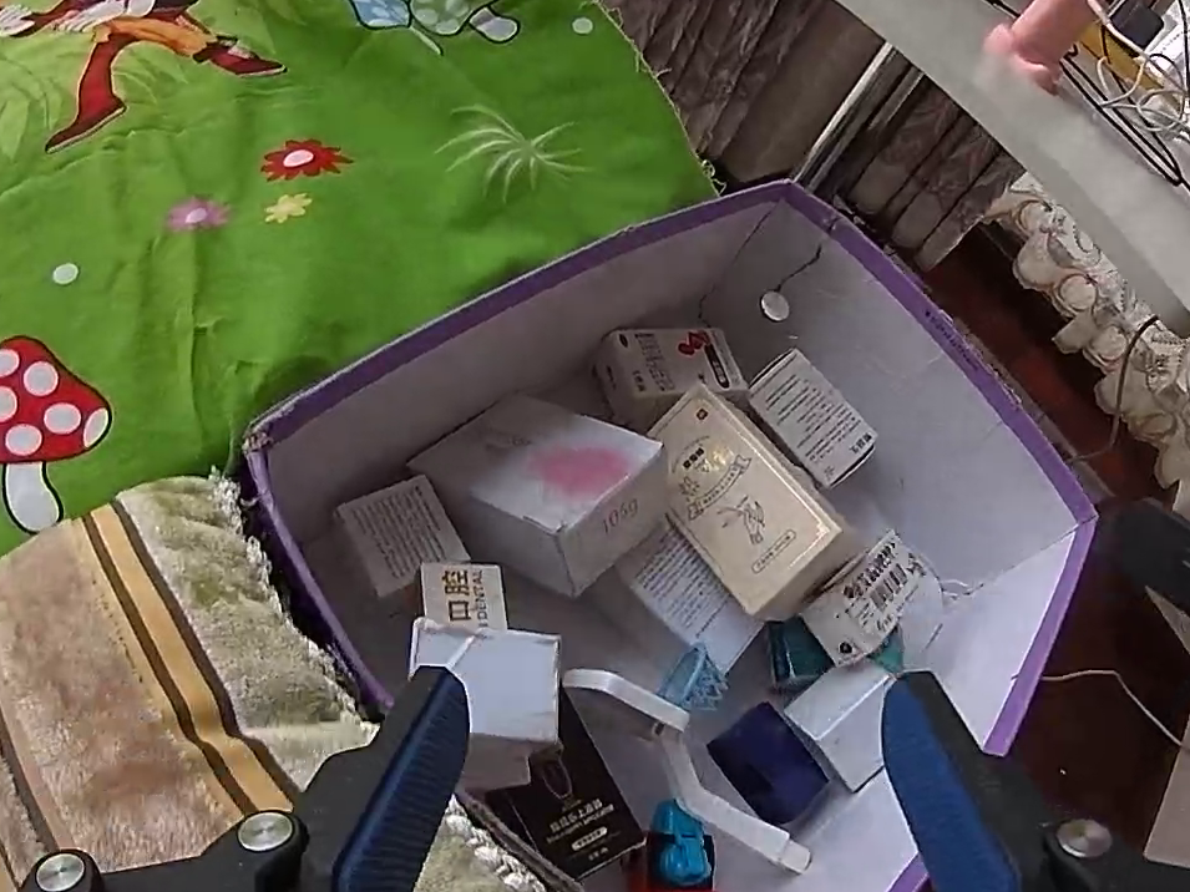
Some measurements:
**gripper aperture needed for the beige box at (749,512)? Use centimetres. Reply in plain English.**
The physical width of the beige box at (749,512) comes out to 5.3 cm.

**How long is the beige box at (749,512) physically? Use centimetres. Reply in plain English.**
From one end to the other, the beige box at (749,512) is roughly 9.9 cm.

**How far does the camera sit from the green cartoon cloth? Use centimetres. Reply in plain English.**
The estimated depth of the green cartoon cloth from the camera is 23.9 cm.

**What's the depth to the beige box at (749,512)? Use centimetres. Reply in plain English.**
The beige box at (749,512) appears at a camera distance of 31.5 cm.

